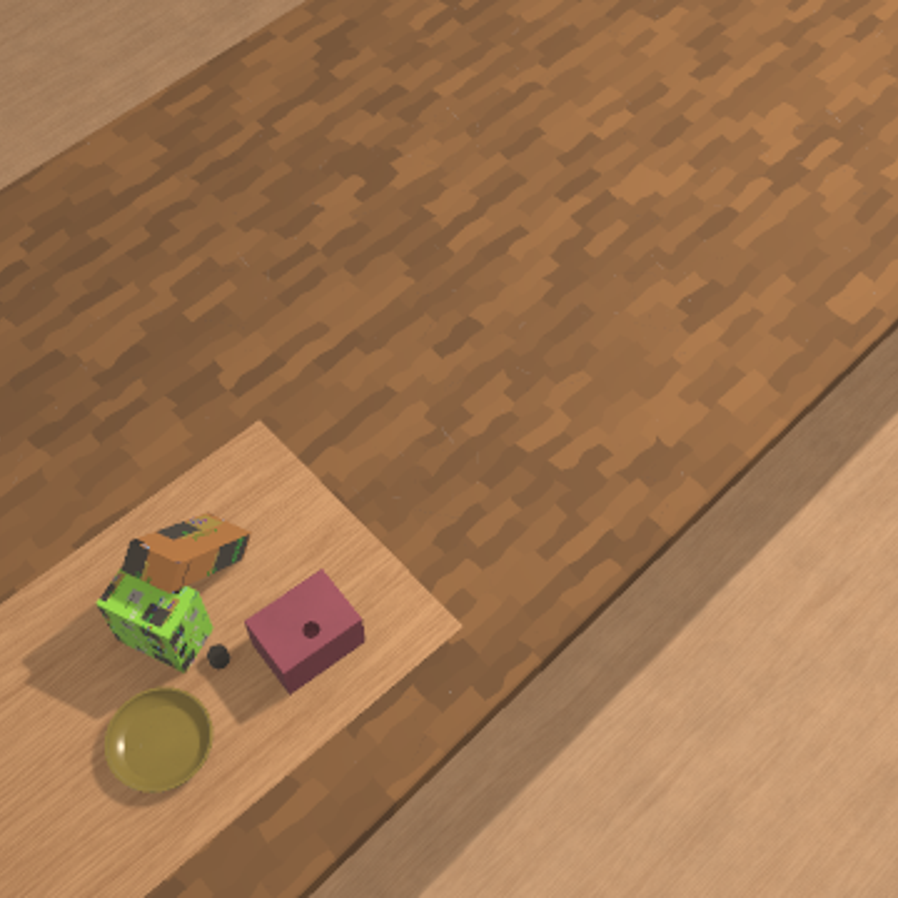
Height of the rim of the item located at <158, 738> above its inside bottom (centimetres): 1
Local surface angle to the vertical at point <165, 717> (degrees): 87
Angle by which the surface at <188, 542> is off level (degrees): 48
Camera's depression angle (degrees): 59
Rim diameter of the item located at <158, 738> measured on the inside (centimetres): 8
